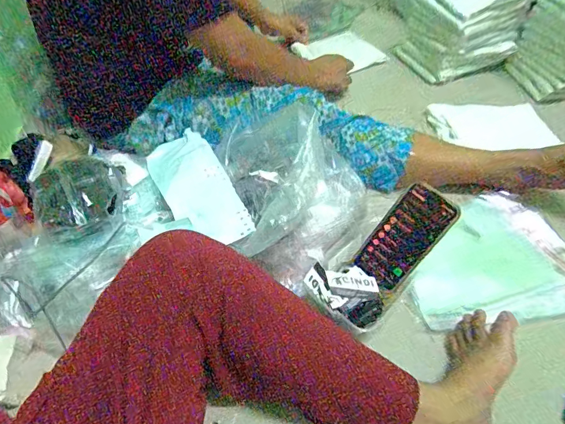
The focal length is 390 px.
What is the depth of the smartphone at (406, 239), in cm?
55.6
